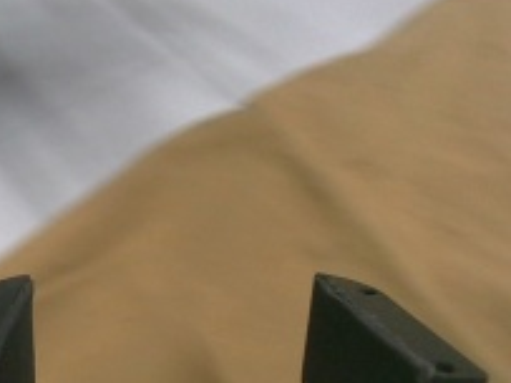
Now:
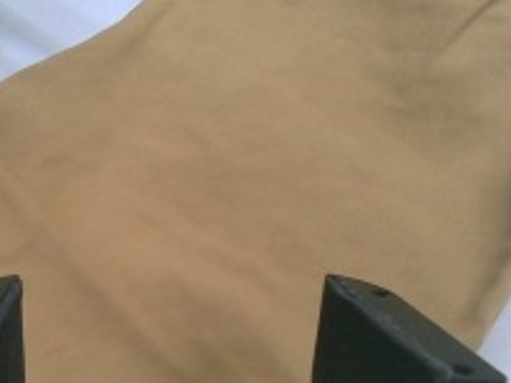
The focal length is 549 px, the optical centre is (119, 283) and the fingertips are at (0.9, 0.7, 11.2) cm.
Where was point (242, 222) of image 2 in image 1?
out of view
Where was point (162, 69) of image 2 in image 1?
[447, 81]
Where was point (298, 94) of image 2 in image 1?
out of view
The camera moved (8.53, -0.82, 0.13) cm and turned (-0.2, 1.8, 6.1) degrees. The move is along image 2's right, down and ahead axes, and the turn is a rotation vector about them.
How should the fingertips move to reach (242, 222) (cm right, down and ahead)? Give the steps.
In image 1: out of view, so can't triangulate
Depth ≈ 16.3 cm
Right of the camera = (x - centre x) * depth / focal length = (242 - 119) * 16.3 / 549 = 3.7 cm
Down from the camera = (y - centre y) * depth / focal length = (222 - 283) * 16.3 / 549 = -1.8 cm
From the fingertips = (right, down, depth) - fingertips = (3.7, -1.8, 16.3) - (0.9, 0.7, 11.2) = (2.8, -2.5, 5.1) cm
Between the fingers? no
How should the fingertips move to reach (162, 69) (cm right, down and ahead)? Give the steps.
In image 1: (447, 81)
Lens distortion: small
Corrected for the turn = (447, 81) rotated by (0.2, -1.8, -6.1) degrees = (402, 50)
Shift in x = 402 - 162 = 240 px
Pixels from centre = 402 - 119 = 283 px
Depth = (focal length * move right - pixels from centre * move ahead) / shift = (549 * 8.53 - 283 * 0.13) / 240 = (4682.97 - 36.79) / 240 = 4646.18 / 240 = 19.4 cm
Right of the camera = (x - centre x) * depth / focal length = (162 - 119) * 19.4 / 549 = 1.5 cm
Down from the camera = (y - centre y) * depth / focal length = (69 - 283) * 19.4 / 549 = -7.6 cm
From the fingertips = (right, down, depth) - fingertips = (1.5, -7.6, 19.4) - (0.9, 0.7, 11.2) = (0.6, -8.3, 8.2) cm
Between the fingers? no
